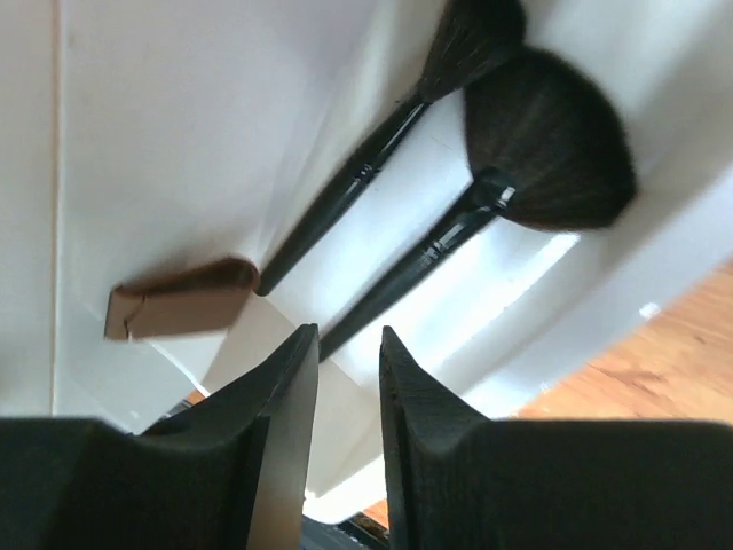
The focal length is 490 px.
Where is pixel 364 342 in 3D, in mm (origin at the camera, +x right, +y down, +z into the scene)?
(-1, 37, 270)

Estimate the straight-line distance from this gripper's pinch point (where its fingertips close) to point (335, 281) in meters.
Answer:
0.119

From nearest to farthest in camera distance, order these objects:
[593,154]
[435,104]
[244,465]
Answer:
[244,465], [593,154], [435,104]

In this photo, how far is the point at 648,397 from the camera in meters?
0.204

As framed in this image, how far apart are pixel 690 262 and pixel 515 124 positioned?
7.3 centimetres

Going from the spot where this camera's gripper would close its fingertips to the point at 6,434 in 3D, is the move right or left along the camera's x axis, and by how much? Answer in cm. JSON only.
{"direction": "left", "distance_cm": 1.8}

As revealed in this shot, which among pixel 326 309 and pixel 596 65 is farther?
pixel 326 309

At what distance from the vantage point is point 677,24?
0.147m

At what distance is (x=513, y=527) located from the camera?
29 mm

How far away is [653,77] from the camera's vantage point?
0.156 metres

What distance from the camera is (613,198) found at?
155mm

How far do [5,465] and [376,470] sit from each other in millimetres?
194

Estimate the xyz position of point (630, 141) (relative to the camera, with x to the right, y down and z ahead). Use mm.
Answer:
(89, -45, 165)

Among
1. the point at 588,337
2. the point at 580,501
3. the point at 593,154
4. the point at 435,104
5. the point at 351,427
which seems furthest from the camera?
the point at 351,427

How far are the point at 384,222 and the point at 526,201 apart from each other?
0.078 m

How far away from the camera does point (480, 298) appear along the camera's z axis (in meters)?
0.225

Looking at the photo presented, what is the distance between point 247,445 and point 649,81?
0.538 ft

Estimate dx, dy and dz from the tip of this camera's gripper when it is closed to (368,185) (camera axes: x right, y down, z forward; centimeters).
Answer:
(0.7, -5.9, 7.4)

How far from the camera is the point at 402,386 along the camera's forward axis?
95 mm

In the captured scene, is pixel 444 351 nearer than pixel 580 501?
No

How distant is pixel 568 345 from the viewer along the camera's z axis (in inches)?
5.47

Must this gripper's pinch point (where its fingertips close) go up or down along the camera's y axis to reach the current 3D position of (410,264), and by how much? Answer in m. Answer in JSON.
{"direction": "up", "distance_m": 0.024}

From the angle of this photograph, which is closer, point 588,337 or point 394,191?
point 588,337

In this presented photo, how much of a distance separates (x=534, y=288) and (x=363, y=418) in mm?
125

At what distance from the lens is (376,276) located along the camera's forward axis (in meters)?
0.250

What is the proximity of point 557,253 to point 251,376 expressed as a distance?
14.2 centimetres

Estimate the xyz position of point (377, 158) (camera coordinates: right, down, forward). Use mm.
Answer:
(5, -50, 212)
